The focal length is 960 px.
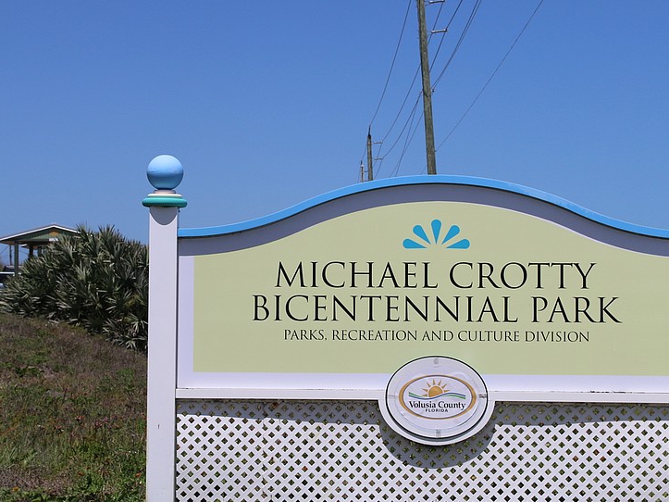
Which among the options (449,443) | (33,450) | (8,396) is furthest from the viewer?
(8,396)

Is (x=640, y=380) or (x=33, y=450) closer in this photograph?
(x=640, y=380)

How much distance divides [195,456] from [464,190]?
2692 mm

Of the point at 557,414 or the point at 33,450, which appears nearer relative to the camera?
the point at 557,414

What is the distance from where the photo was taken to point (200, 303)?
22.6 feet

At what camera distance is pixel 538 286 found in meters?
6.93

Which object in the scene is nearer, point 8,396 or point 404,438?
point 404,438

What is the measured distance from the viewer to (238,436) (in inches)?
270

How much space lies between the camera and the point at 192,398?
6.81 meters

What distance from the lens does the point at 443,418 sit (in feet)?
22.2

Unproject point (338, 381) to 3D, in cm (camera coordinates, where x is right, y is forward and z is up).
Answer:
(3, 685, -92)

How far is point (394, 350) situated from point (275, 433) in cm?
103

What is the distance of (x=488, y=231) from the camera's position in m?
6.95

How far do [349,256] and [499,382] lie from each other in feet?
4.53

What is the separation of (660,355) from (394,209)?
2.11 meters

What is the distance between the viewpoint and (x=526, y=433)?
6881mm

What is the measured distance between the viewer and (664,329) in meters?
6.88

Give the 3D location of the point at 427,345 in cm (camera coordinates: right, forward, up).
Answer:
(66, 688, -67)

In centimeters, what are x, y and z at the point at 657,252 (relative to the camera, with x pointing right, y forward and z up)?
(228, 690, -1)

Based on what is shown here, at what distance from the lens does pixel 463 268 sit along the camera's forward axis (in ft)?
22.7

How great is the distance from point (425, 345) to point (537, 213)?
1238 millimetres

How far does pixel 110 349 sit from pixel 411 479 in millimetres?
12173

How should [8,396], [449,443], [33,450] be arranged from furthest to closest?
[8,396] → [33,450] → [449,443]
